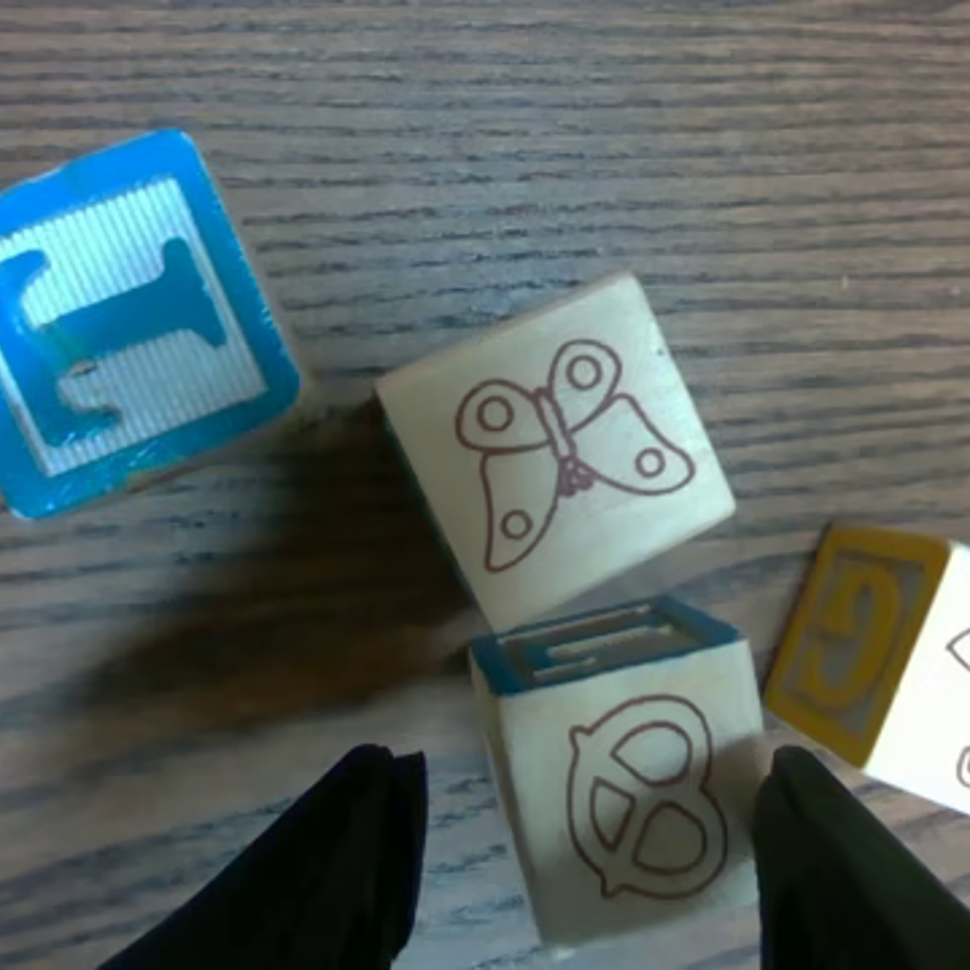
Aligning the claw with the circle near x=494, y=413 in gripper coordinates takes 0.006 metres left and 0.039 metres up.
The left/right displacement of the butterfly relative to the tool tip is 0.001 metres right.
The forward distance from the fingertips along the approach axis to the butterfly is 0.014 metres.
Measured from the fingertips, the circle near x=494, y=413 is 0.042 metres away.
